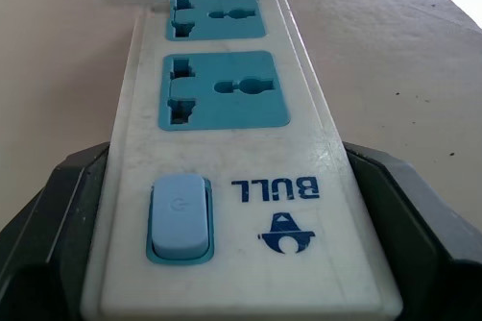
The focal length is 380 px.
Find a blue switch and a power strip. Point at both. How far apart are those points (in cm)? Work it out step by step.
Blue switch: at (180, 217), depth ≈ 7.1 cm
Power strip: at (272, 255), depth ≈ 6.9 cm
Difference in the image plane ≈ 1.8 cm
Depth difference = 7.1 - 6.9 = 0.2 cm
Distance = √(difference in the image plane² + depth difference²) = √(1.8² + 0.2²) = 1.8 cm
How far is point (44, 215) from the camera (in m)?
0.07
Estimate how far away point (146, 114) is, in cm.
9.7
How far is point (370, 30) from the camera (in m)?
0.18
